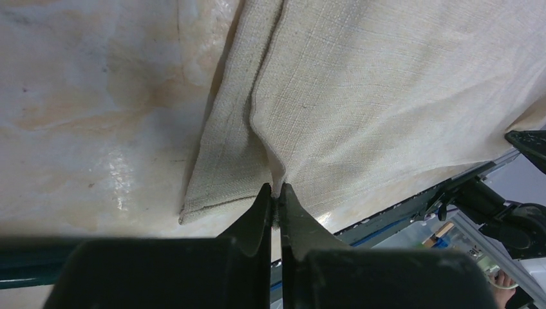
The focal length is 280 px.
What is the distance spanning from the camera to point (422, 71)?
163 mm

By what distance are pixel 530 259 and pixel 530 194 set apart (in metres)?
0.355

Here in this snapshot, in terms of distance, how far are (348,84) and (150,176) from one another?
9.9 cm

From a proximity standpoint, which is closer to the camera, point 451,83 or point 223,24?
point 223,24

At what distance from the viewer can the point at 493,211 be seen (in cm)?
45.1

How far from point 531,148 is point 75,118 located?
1.644 feet

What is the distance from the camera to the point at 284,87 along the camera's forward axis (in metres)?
0.114

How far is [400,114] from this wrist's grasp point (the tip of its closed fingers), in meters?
0.103

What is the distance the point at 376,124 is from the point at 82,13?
0.160 metres

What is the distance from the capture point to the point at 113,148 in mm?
93

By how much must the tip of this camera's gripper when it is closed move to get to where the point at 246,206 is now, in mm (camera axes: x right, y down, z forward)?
(-18, 12, 17)

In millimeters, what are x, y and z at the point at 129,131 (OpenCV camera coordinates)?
(-49, -8, 92)

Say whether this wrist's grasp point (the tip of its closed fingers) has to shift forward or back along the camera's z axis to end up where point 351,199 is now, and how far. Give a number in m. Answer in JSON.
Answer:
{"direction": "forward", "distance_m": 0.107}

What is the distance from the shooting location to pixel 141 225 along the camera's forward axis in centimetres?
12.8

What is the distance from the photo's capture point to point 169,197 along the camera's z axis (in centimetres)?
12.5

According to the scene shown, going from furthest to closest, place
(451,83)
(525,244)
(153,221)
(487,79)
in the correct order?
1. (525,244)
2. (487,79)
3. (451,83)
4. (153,221)

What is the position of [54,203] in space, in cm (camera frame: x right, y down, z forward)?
(-7.8, 1.7, 9.6)

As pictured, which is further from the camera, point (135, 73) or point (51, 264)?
point (51, 264)

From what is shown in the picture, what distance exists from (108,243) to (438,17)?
164 mm

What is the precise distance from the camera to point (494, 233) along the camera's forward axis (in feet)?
1.448

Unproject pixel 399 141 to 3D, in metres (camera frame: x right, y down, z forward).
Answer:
(0.096, -0.010, 0.218)

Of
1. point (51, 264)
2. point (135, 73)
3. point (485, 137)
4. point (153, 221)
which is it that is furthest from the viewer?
point (485, 137)

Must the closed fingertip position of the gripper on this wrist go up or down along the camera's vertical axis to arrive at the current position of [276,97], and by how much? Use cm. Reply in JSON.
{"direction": "up", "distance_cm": 4.3}

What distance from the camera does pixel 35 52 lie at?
0.213 feet

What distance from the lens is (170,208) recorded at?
0.131m

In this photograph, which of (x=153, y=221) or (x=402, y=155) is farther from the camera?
(x=402, y=155)
